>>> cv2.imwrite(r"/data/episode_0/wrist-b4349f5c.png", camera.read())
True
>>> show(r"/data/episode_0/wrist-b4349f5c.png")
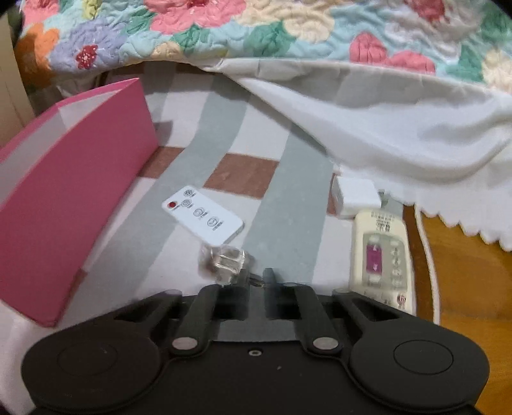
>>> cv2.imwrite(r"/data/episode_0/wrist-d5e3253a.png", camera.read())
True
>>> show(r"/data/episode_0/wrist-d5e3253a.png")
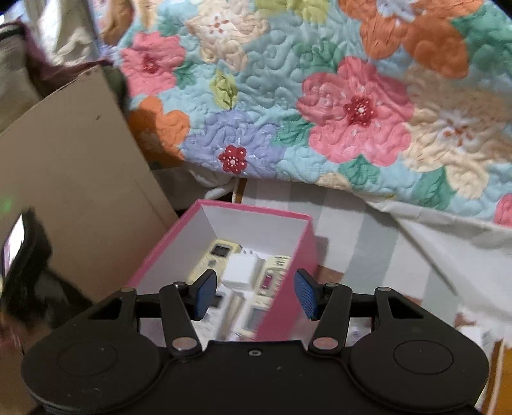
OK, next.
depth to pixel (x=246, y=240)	40.8 centimeters.
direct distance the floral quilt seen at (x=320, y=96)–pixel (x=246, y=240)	26.0 centimeters.
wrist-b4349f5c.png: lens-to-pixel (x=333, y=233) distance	20.6 centimeters.
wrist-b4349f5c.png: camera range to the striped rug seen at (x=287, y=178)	25.3 centimeters.
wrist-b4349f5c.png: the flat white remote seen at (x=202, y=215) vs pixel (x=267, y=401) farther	The flat white remote seen at (x=202, y=215).
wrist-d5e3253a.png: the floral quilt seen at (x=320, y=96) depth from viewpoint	26.6 centimeters.
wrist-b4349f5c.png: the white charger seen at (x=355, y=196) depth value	20.2 centimeters.
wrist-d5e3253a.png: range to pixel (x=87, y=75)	21.7 centimeters.
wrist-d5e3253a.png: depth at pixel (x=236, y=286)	35.6 centimeters.
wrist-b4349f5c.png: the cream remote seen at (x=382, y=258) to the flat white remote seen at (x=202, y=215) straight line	16.1 centimeters.
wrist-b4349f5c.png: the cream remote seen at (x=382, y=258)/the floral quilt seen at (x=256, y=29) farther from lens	The floral quilt.
